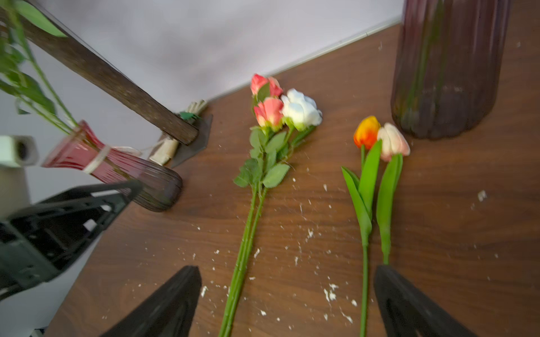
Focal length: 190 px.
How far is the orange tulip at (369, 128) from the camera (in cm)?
25.7
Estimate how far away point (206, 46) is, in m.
0.550
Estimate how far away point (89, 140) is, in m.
0.359
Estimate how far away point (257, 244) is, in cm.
30.0
